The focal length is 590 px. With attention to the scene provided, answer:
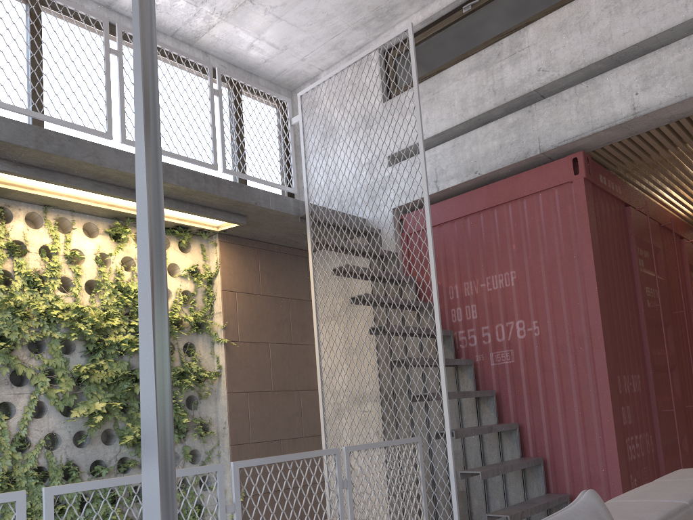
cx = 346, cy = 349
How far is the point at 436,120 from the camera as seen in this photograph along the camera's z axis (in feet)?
18.7

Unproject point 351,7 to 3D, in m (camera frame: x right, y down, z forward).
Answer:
(0.05, -3.32, 5.76)

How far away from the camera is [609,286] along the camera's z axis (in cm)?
501

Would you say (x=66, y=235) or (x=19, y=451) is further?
(x=66, y=235)

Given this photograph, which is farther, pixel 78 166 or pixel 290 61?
pixel 290 61

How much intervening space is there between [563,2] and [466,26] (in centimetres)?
97

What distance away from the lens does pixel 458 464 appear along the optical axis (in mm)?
5442

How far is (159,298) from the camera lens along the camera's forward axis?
179 cm

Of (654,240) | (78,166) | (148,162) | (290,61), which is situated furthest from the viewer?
(290,61)

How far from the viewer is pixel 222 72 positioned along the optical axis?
511 cm

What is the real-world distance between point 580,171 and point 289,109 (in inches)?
107

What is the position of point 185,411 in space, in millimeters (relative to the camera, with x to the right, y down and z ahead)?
(-1483, 571, 5477)

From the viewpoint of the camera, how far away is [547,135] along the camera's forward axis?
4.92 meters

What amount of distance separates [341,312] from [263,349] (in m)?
0.98

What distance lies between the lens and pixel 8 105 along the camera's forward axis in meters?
3.79

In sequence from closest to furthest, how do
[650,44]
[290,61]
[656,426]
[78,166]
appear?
[78,166] < [650,44] < [656,426] < [290,61]

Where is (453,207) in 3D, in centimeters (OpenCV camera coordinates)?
(102, -135, 566)

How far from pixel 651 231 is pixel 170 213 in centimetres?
468

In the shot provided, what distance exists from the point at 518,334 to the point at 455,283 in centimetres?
83

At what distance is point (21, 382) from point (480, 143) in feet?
14.4

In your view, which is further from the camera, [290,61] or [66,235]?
[290,61]

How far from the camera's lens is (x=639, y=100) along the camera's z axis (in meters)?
4.43

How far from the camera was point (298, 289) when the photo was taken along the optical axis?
657cm
